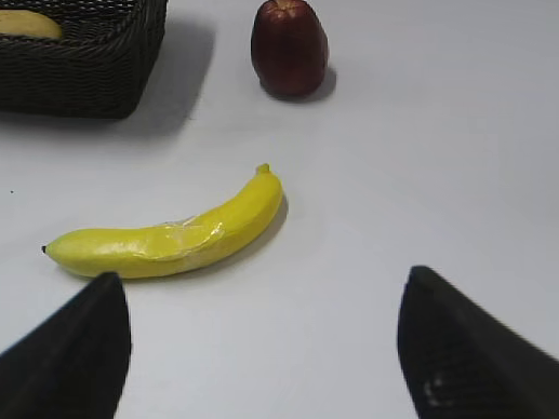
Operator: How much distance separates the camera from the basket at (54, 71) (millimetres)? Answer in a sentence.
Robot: The basket at (54, 71) sits 423 millimetres from the camera.
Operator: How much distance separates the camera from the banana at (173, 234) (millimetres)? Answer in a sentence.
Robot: The banana at (173, 234) sits 364 millimetres from the camera.
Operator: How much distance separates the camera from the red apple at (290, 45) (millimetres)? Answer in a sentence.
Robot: The red apple at (290, 45) sits 450 millimetres from the camera.
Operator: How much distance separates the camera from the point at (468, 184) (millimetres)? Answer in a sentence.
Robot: The point at (468, 184) sits 413 millimetres from the camera.
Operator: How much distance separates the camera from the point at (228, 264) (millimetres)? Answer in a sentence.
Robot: The point at (228, 264) sits 386 millimetres from the camera.
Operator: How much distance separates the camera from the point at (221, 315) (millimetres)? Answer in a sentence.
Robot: The point at (221, 315) sits 363 millimetres from the camera.
